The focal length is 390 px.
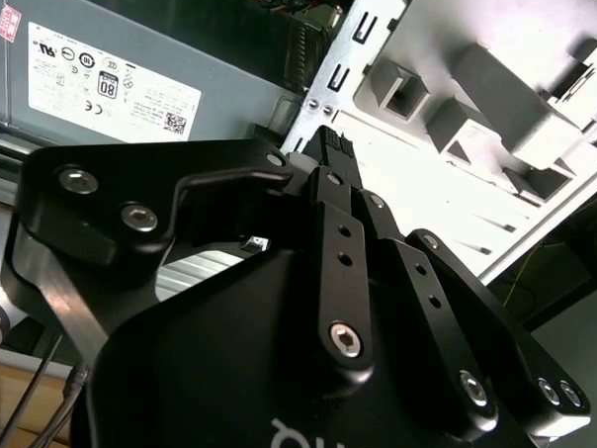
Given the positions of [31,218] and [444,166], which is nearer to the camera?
[31,218]

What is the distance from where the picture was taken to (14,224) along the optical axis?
7.7 centimetres

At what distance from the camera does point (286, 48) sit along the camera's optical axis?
0.232m

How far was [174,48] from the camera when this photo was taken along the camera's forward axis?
17.5 cm

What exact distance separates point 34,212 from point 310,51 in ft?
0.706

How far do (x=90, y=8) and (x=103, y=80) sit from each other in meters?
0.031

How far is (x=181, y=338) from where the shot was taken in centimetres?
6.3

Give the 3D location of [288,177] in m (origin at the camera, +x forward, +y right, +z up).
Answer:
(0.117, -0.003, 0.014)

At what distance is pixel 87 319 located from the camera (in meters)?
0.069

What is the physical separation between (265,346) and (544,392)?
67mm

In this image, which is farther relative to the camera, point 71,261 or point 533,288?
point 533,288

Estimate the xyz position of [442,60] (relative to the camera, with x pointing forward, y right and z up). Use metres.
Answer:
(0.322, 0.119, 0.135)

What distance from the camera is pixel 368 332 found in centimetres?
7.4

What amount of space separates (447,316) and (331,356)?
0.039 meters

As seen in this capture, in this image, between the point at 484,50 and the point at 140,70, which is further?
the point at 484,50

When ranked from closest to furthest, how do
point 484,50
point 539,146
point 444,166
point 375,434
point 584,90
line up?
point 375,434
point 539,146
point 484,50
point 584,90
point 444,166

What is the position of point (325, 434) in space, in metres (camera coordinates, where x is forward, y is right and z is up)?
(0.061, 0.004, -0.033)

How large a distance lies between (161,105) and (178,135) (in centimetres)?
1.7

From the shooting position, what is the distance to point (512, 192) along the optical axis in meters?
0.423

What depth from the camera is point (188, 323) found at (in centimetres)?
6.6

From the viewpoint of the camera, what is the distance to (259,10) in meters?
0.276

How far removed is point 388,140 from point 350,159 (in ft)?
0.777

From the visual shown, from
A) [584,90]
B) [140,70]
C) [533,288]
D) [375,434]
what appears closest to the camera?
[375,434]
